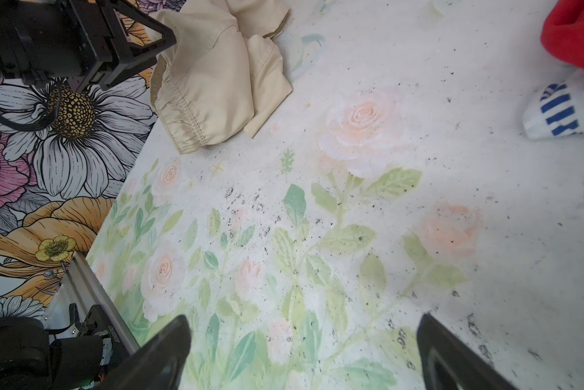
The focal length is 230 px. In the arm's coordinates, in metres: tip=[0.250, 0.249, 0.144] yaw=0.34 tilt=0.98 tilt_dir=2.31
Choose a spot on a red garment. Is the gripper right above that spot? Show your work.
Red garment: pixel (573, 31)
Going straight down, the gripper lands at: (377, 311)
Error right in the image ≈ 0.150 m
Error up in the image ≈ 0.148 m
Image right, in the arm's axes = (cos(yaw), sin(yaw)) = (cos(0.34), sin(0.34)) = (0.943, 0.333)
Image up, in the arm's axes = (-sin(yaw), cos(yaw)) = (-0.333, 0.943)
Move = error right × image right + error up × image up = 0.150 × (0.943, 0.333) + 0.148 × (-0.333, 0.943) = (0.092, 0.190) m
Goal = tip + move = (0.250, 0.249) + (0.092, 0.190) = (0.342, 0.439) m
Length of the move = √(0.092² + 0.190²) = 0.211 m
Lined up (within 0.02 m)? 0.211 ≥ 0.02, so no
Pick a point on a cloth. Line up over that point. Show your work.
Cloth: pixel (221, 85)
Going straight down, the gripper lands at: (377, 311)
Error right in the image ≈ -0.173 m
Error up in the image ≈ 0.275 m
Image right, in the arm's axes = (cos(yaw), sin(yaw)) = (cos(0.34), sin(0.34)) = (0.943, 0.333)
Image up, in the arm's axes = (-sin(yaw), cos(yaw)) = (-0.333, 0.943)
Move = error right × image right + error up × image up = -0.173 × (0.943, 0.333) + 0.275 × (-0.333, 0.943) = (-0.255, 0.202) m
Goal = tip + move = (0.250, 0.249) + (-0.255, 0.202) = (-0.005, 0.451) m
Length of the move = √((-0.255)² + 0.202²) = 0.325 m
Lined up before moving (within 0.02 m)? 0.325 ≥ 0.02, so no
